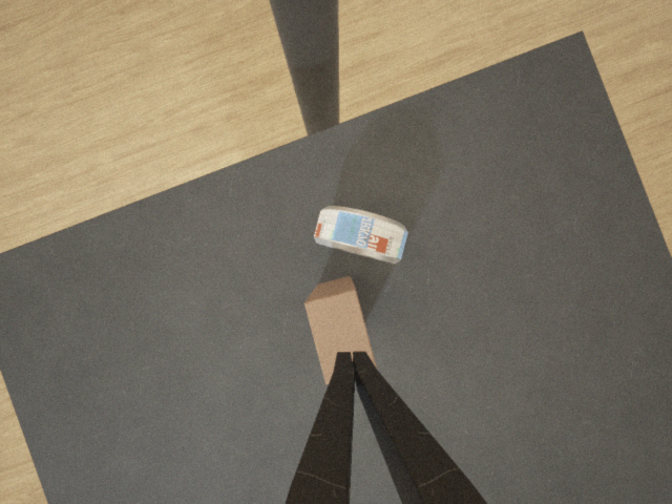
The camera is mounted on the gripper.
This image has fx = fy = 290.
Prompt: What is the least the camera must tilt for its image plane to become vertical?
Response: Approx. 89°.

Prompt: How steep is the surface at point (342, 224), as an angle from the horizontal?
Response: Approx. 26°.

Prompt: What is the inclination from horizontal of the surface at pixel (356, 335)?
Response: Approx. 0°.

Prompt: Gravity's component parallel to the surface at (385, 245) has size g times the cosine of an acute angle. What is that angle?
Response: Approx. 60°.

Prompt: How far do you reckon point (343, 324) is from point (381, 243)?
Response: Approx. 7.7 cm.

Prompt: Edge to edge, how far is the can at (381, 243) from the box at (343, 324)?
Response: Approx. 2.5 cm.

